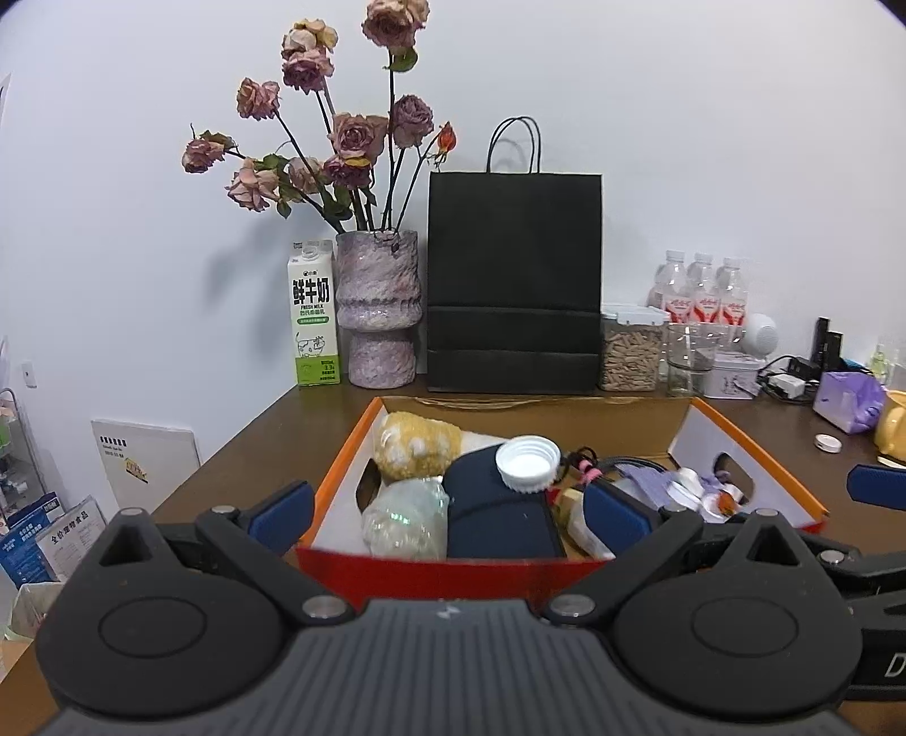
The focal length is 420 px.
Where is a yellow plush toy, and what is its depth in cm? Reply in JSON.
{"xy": [413, 445], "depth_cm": 30.6}
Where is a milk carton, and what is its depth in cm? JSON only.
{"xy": [310, 269], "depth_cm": 62.7}
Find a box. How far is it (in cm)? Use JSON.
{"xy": [674, 433], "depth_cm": 40.5}
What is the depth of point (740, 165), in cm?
58.4
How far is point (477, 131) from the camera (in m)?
0.628
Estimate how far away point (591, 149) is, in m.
0.618
